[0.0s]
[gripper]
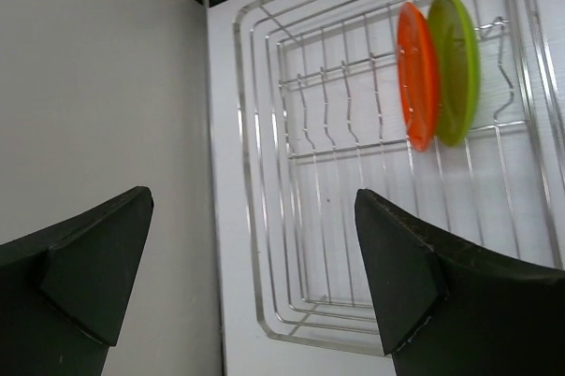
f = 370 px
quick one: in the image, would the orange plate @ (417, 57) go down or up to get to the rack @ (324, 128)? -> Down
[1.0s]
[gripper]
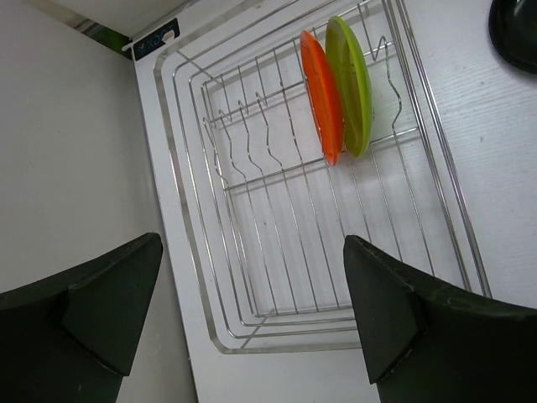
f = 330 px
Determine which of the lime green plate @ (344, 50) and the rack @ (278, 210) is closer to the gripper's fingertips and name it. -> The lime green plate
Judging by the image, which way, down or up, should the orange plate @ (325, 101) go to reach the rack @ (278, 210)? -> Down
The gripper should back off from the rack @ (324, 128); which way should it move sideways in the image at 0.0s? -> Left
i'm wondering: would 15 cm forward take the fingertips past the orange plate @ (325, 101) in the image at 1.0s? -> No
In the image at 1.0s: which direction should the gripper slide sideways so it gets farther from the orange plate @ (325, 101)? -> Left
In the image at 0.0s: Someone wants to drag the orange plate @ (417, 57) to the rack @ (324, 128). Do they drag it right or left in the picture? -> Left
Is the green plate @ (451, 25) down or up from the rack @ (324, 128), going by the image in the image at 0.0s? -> Up
